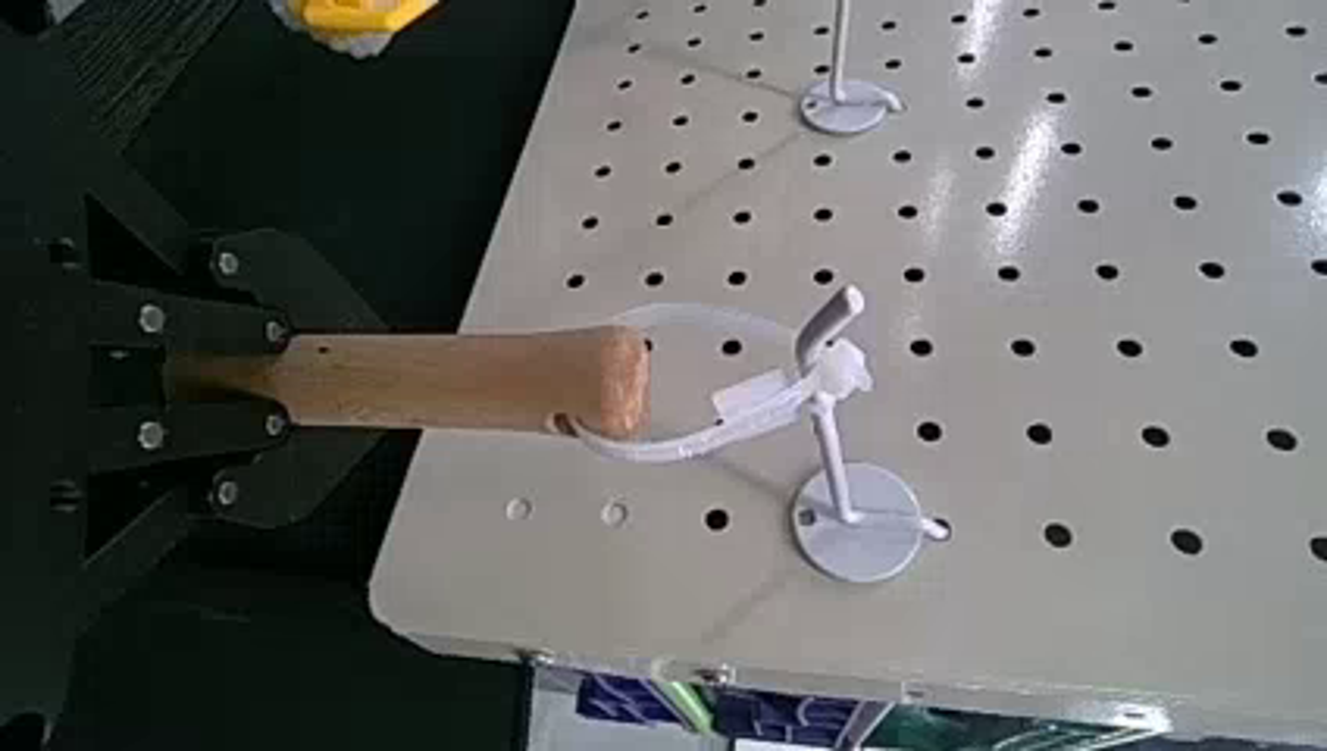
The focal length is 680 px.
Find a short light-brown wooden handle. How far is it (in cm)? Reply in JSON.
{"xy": [471, 380], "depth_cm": 10.7}
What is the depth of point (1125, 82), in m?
0.25
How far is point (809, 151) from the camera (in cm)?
26.0
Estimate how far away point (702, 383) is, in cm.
21.1
